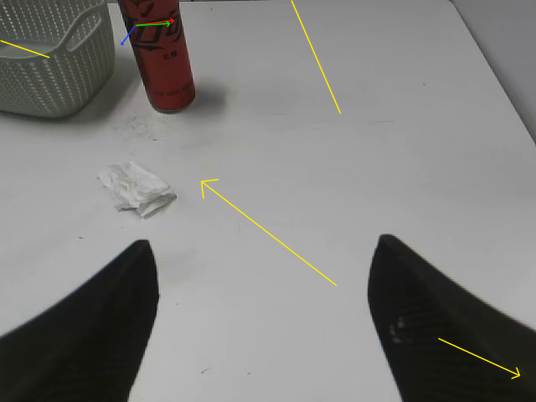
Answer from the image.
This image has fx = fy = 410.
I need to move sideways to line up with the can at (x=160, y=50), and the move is 9.6 cm to the left.
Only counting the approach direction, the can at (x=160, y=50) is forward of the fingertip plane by 32.1 cm.
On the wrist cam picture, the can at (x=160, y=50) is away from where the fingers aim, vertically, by 2.7 cm up.
